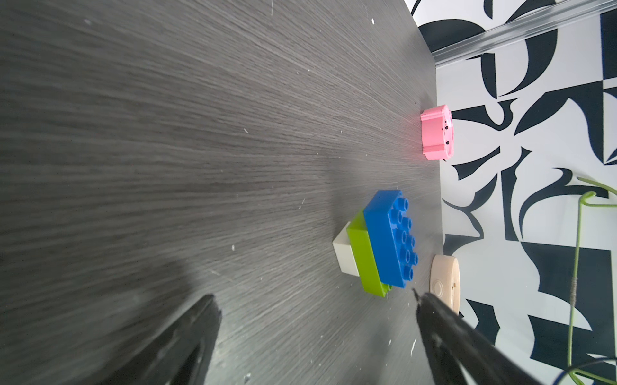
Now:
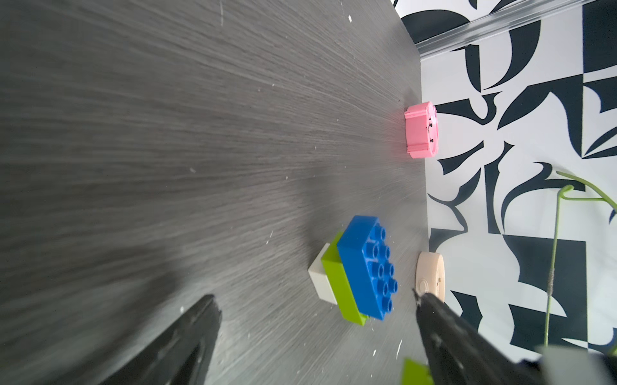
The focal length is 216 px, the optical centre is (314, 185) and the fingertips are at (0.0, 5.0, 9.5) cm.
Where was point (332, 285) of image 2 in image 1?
[355, 255]
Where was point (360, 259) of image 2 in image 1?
[385, 224]
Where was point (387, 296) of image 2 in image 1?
[408, 265]
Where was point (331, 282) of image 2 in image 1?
[355, 252]
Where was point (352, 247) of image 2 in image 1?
[379, 211]
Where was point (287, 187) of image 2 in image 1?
[317, 162]
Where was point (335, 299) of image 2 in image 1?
[358, 271]
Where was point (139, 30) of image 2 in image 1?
[214, 11]
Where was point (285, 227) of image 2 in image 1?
[315, 198]
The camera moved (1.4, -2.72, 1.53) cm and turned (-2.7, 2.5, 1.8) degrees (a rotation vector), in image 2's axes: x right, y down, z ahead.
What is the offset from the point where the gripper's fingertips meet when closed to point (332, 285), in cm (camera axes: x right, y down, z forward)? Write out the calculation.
Same point in image 1: (355, 255)
Lens distortion: small
With the camera's turn undone = (355, 255) rotated by (2.7, -2.5, -1.8) degrees = (347, 242)
Disparity in y = 242 − 285 = -43 px
Pixels from centre = 242 − 185 = 57 px
Depth = (focal length × move down − pixels from centre × move ahead) / disparity = (216 × (-2.72) − 57 × 1.53) / (-43) = (-587.52 − 87.21) / (-43) = -674.73 / (-43) = 15.7 cm
Right of the camera ≈ 1.3 cm
Down from the camera ≈ 6.8 cm
From the fingertips = (right, down, depth) − fingertips = (1.3, 6.8, 15.7) − (0.0, 5.0, 9.5) = (1.3, 1.8, 6.2) cm
Between the fingers? no
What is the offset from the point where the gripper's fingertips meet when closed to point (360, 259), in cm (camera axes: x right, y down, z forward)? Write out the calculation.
Same point in image 1: (385, 224)
Lens distortion: small
With the camera's turn undone = (385, 224) rotated by (2.7, -2.5, -1.8) degrees = (375, 211)
Disparity in y = 211 − 259 = -48 px
Pixels from centre = 211 − 185 = 26 px
Depth = (focal length × move down − pixels from centre × move ahead) / disparity = (216 × (-2.72) − 26 × 1.53) / (-48) = (-587.52 − 39.78) / (-48) = -627.3 / (-48) = 13.1 cm
Right of the camera ≈ 2.8 cm
Down from the camera ≈ 4.2 cm
From the fingertips = (right, down, depth) − fingertips = (2.8, 4.2, 13.1) − (0.0, 5.0, 9.5) = (2.8, -0.8, 3.6) cm
Between the fingers? no
